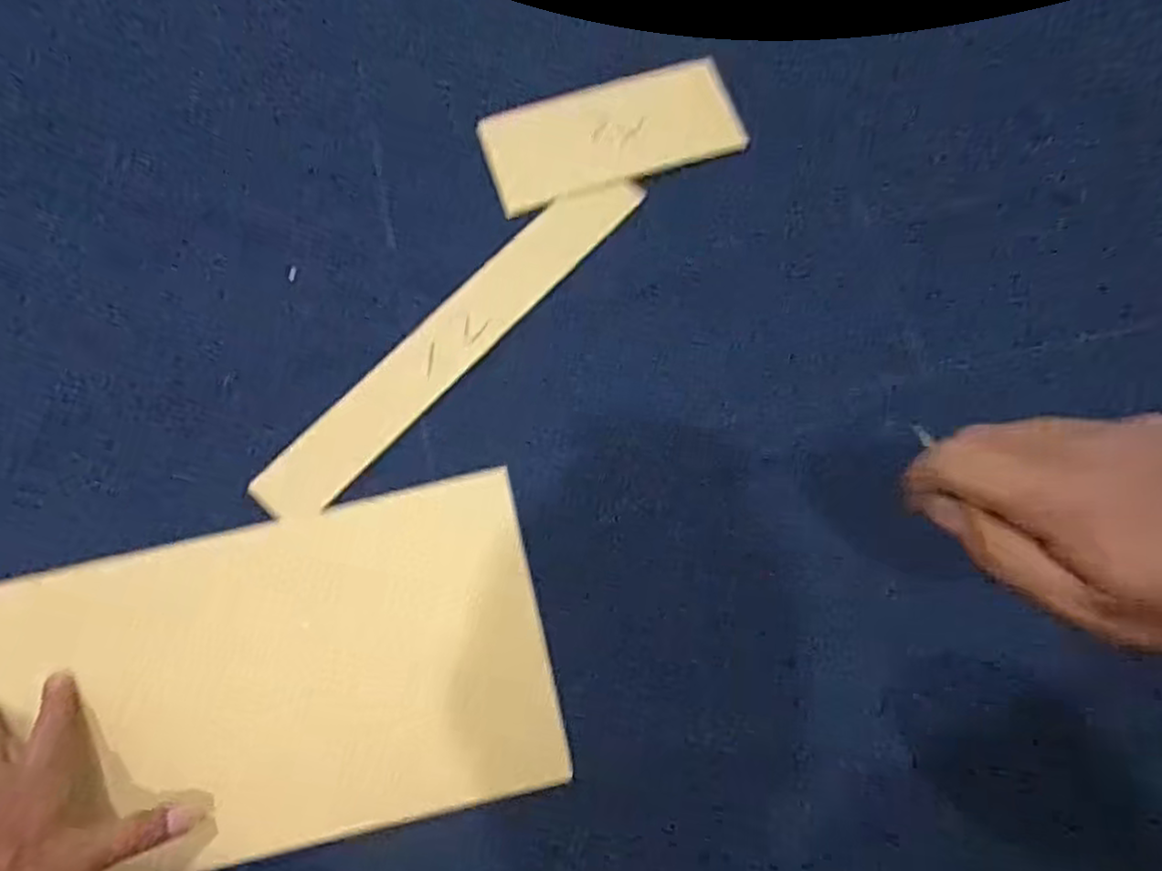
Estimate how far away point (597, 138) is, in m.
0.593
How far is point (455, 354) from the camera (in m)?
0.546
